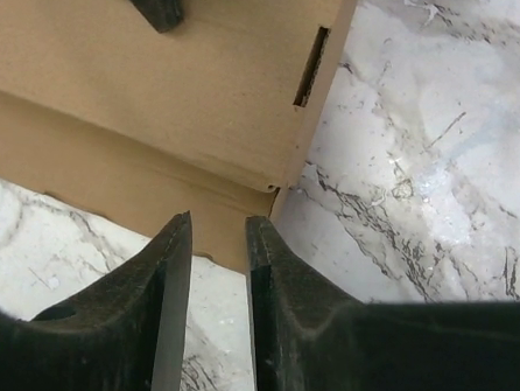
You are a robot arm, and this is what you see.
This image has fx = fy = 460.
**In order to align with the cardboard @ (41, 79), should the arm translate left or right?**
left

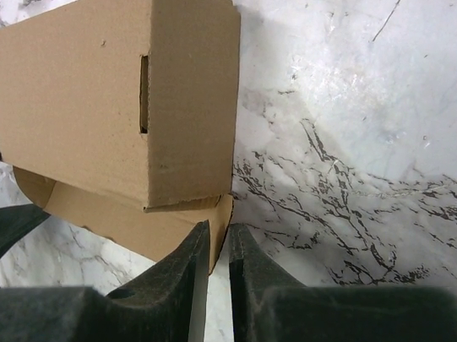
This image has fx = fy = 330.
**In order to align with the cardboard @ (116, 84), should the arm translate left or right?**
left

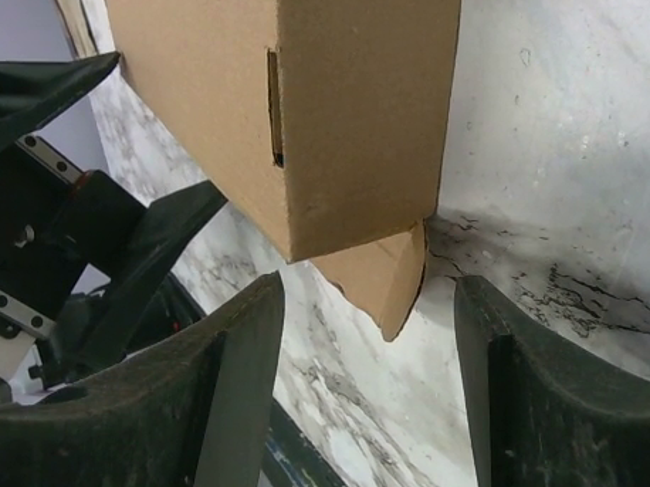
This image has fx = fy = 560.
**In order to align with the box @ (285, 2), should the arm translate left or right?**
left

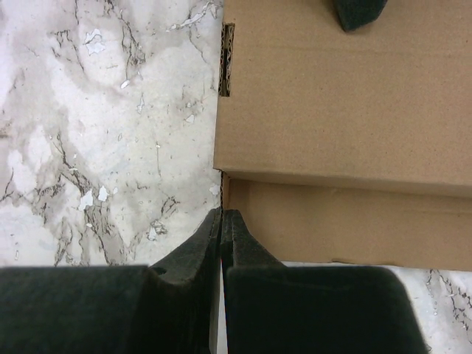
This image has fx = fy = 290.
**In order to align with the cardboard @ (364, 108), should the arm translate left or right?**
right

